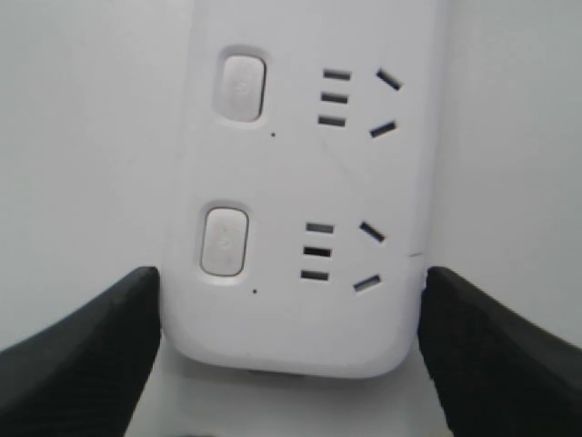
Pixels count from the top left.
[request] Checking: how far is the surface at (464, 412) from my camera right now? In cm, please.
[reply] 9.6 centimetres
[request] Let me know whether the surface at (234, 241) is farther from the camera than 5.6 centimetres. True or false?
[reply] true
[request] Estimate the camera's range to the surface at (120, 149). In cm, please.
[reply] 14.1 centimetres
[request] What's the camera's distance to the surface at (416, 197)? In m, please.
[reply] 0.117 metres
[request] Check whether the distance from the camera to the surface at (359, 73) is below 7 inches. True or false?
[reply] true
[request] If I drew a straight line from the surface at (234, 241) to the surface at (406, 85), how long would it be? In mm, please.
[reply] 60 millimetres
